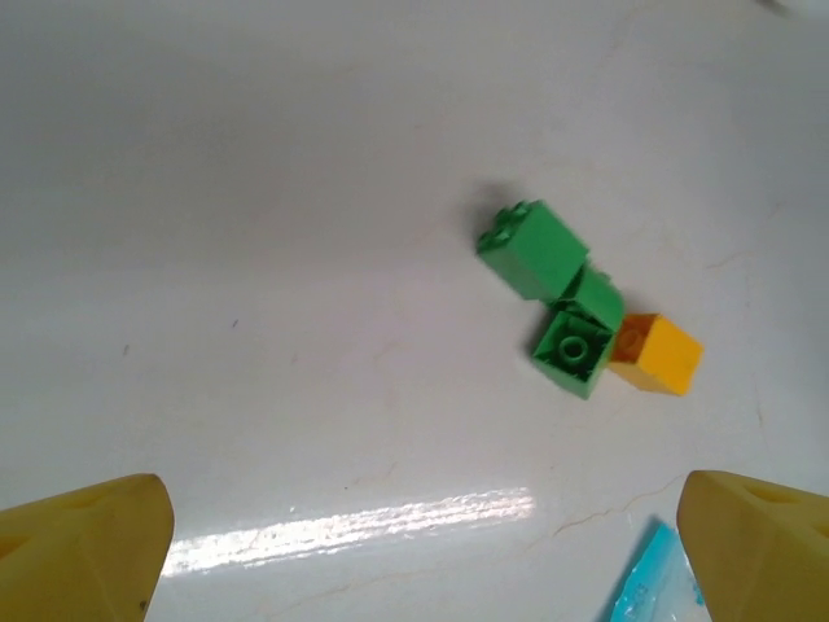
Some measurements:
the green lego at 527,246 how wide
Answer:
5.0 centimetres, roughly.
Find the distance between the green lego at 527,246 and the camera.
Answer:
The camera is 24.3 centimetres from the green lego at 527,246.
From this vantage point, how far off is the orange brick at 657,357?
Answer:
Its depth is about 26.9 centimetres.
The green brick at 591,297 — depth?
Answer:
About 25.6 centimetres from the camera.
